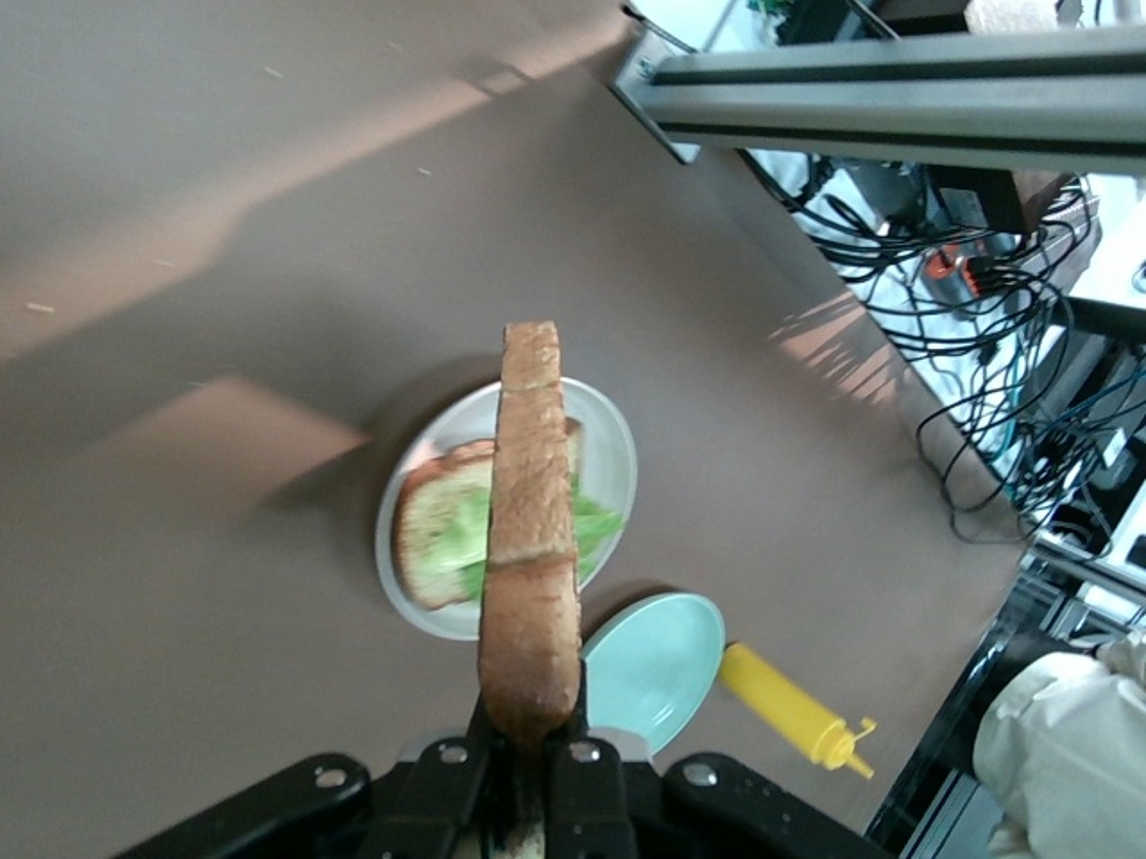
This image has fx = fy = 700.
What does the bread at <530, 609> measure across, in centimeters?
About 1.8 cm.
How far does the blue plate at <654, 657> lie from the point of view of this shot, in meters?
Somewhere near 0.674 m.
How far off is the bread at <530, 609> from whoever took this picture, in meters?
The depth is 0.135 m.
